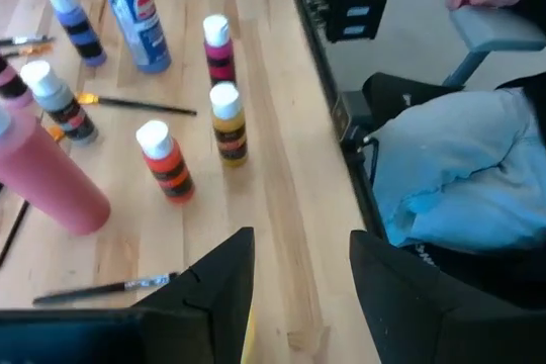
Does a rightward nudge carry the tall pink bottle at [8, 145] toward the centre or away from the centre of the image?
toward the centre
Would cropping away the left half of this picture keep the thin paintbrush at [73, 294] in view?
no
Wiping the photo from its left edge toward its right edge, which gets reached sooner, the thin paintbrush or the yellow paint bottle at [228, 116]?
the thin paintbrush
To slide the red-orange bottle at [161, 148] away from the centre of the photo, which side of it should I push, right or left?
right
Would it be wrong to deny that the tall pink bottle at [8, 145] is to the right of the red-orange bottle at [161, 148], from the camera's perspective?
no
If detections are sorted by top-left-origin y in descending order, which comes first, the thin paintbrush or the yellow paint bottle at [228, 116]?
the thin paintbrush
